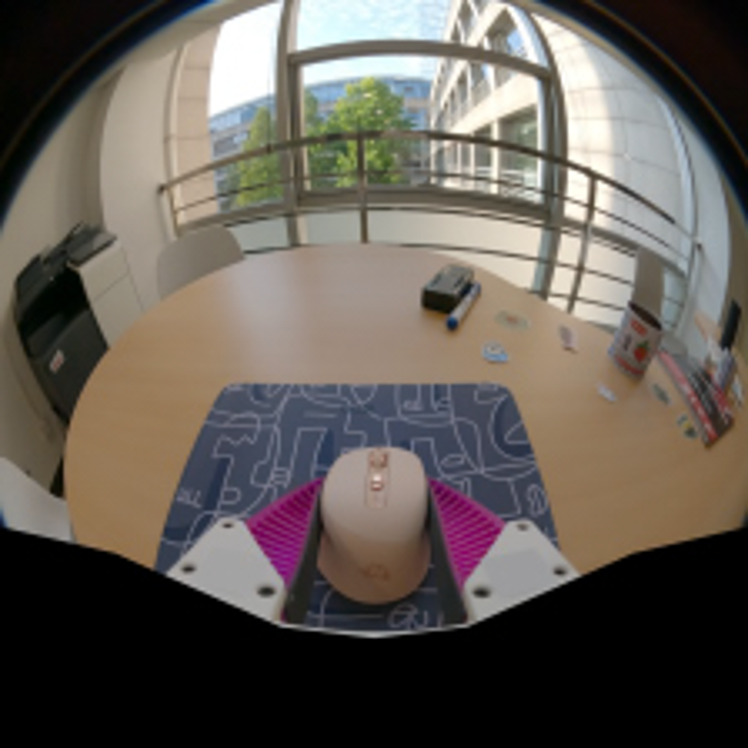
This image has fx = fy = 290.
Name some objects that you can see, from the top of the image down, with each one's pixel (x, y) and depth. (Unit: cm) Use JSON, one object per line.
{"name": "white chair", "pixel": [202, 252], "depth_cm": 88.2}
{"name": "black box", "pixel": [449, 285], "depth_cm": 39.4}
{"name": "blue marker pen", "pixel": [469, 298], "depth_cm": 40.4}
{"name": "sticker", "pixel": [509, 318], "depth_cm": 38.7}
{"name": "sticker", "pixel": [569, 338], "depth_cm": 34.8}
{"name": "sticker", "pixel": [492, 352], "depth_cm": 32.7}
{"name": "dark blue mouse pad", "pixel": [255, 445], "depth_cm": 23.2}

